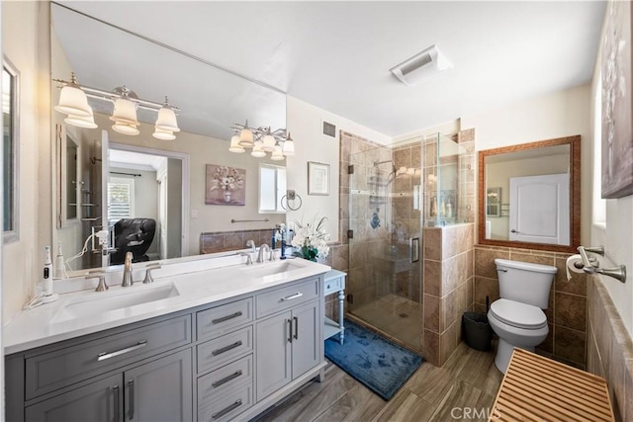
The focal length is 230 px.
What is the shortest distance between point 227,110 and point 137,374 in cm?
178

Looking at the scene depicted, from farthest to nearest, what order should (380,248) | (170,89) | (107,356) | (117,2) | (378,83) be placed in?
(380,248) → (378,83) → (170,89) → (117,2) → (107,356)

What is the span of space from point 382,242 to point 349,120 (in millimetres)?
1511

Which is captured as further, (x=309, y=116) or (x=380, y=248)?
(x=380, y=248)

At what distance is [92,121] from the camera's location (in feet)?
4.46

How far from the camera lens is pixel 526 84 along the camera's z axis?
1938mm

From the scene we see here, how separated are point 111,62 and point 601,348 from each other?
3.13 meters

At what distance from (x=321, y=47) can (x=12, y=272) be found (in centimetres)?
198

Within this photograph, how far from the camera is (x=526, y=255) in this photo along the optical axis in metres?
2.19

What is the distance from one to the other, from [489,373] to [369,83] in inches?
101

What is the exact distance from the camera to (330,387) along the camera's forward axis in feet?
5.68

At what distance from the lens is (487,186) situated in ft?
8.00

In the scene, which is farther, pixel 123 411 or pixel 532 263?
pixel 532 263

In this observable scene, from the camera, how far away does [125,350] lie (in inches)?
40.3

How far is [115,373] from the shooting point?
3.31 feet

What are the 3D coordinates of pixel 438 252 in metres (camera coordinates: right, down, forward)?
(1.05, 0.36, 2.00)

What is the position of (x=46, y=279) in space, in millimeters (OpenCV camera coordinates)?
(-1366, 346, 1175)

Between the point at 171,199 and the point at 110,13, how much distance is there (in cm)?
109

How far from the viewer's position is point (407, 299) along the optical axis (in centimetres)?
246

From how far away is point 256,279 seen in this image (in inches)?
60.9

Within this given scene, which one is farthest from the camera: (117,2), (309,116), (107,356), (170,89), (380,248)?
(380,248)

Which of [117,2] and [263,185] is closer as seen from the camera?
[117,2]

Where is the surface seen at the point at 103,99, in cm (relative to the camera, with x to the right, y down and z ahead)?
(-128, -67, 139)
